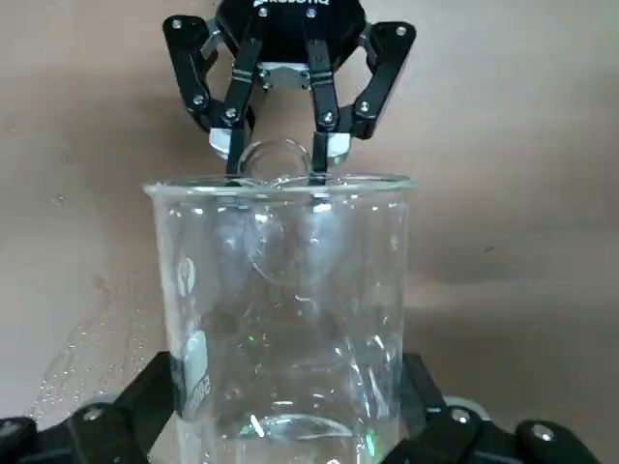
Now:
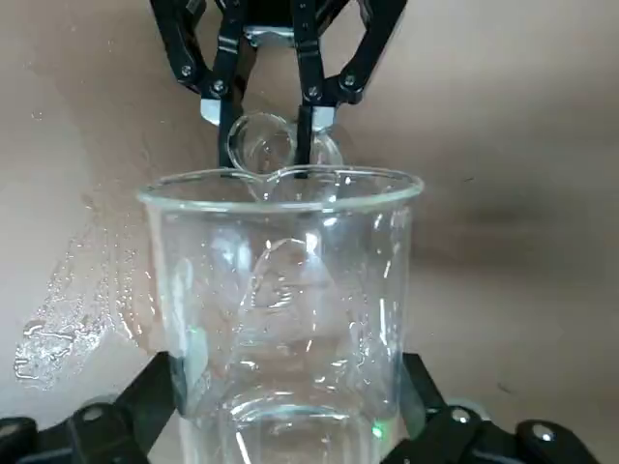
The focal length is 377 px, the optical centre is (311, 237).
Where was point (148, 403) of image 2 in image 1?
on the gripper
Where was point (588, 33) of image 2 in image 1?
[570, 116]
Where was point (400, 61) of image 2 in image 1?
[409, 142]
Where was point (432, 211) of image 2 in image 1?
[458, 279]
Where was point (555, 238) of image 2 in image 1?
[584, 301]
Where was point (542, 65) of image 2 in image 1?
[536, 142]
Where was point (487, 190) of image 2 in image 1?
[508, 256]
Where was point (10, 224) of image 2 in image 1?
[9, 313]
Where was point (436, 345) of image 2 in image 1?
hidden
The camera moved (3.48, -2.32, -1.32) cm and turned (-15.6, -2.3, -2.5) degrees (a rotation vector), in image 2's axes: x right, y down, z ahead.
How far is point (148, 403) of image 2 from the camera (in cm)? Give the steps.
Same point in image 1: it moves with the camera, so can't triangulate
Estimated depth: about 11.3 cm
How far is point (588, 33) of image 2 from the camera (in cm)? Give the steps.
Same point in image 1: (570, 116)
Lens distortion: small
With the camera's turn undone = (570, 116) rotated by (15.6, 2.3, 2.5) degrees = (640, -3)
Shift in x = 640 - 588 = 52 px
Pixels from centre = 640 - 311 = 329 px
Depth = (focal length * move right - pixels from centre * move ahead) / shift = (377 * 3.48 - 329 * (-1.32)) / 52 = (1311.96 - (-434.28)) / 52 = 1746.24 / 52 = 33.6 cm
